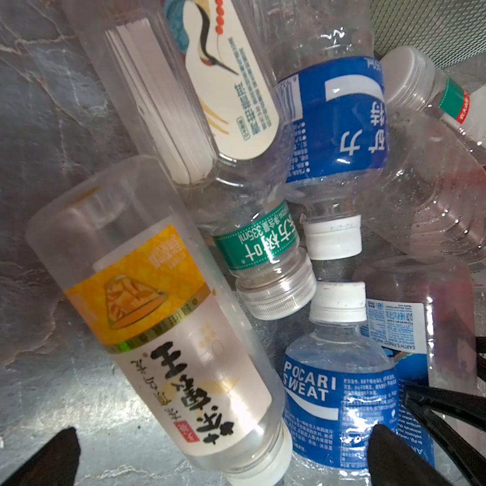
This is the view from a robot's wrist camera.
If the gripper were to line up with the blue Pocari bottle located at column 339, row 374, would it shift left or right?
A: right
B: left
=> A
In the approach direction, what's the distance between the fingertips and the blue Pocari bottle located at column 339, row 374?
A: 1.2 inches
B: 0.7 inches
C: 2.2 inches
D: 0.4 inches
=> C
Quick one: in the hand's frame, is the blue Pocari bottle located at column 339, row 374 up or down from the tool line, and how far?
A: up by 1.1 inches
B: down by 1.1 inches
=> B
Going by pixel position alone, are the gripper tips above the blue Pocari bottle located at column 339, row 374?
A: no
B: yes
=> A
